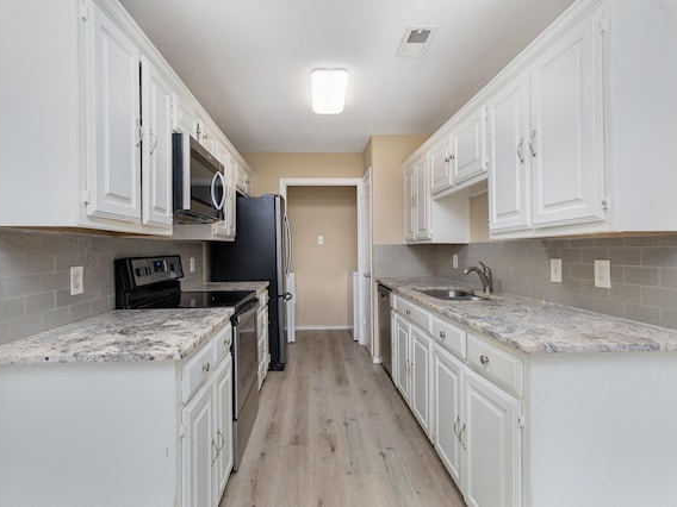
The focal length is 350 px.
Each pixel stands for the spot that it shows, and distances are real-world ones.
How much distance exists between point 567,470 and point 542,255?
115 cm

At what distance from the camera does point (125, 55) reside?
1339mm

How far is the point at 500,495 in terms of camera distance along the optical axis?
4.31 feet

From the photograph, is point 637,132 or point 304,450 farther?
point 304,450

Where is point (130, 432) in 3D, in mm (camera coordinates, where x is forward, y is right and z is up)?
(1074, -654, -563)

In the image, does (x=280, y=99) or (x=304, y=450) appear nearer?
(x=304, y=450)

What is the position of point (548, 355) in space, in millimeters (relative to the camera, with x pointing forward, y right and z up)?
(1183, 692, -336)

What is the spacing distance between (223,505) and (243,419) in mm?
442

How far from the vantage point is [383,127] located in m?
3.52

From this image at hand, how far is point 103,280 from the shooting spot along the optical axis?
1.68 m

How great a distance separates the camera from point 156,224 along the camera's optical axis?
5.23ft

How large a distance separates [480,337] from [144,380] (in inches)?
50.0

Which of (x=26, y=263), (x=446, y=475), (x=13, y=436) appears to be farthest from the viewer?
(x=446, y=475)

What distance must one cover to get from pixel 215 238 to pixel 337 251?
9.40ft

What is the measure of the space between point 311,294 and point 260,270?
6.69 feet

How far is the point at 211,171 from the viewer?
210 centimetres

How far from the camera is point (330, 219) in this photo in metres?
5.21

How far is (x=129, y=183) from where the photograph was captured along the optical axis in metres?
1.35

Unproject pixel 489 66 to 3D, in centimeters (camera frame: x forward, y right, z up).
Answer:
(237, 100, 125)

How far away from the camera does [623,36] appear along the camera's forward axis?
3.92ft

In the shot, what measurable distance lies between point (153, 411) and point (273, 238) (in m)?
2.25

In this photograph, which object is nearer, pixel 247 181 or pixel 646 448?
pixel 646 448

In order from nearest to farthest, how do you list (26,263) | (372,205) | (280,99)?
(26,263)
(280,99)
(372,205)
